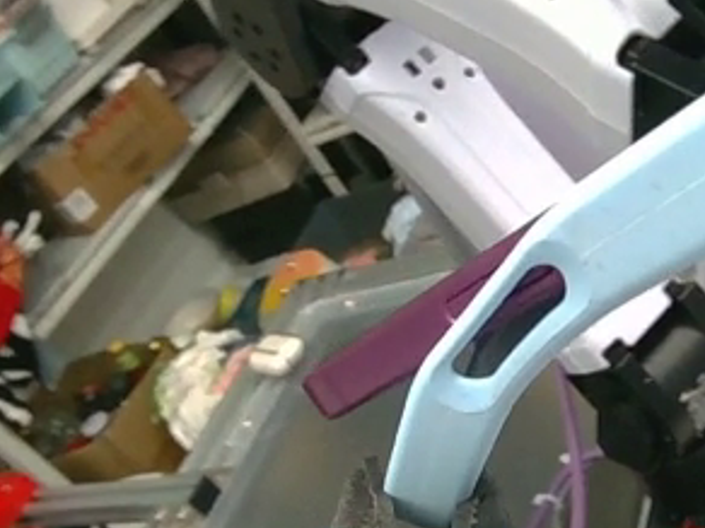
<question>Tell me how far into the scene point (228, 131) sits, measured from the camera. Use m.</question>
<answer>2.70</answer>
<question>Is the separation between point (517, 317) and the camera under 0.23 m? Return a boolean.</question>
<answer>true</answer>
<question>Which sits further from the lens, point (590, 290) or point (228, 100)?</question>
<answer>point (228, 100)</answer>
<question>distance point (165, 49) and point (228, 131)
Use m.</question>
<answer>0.26</answer>
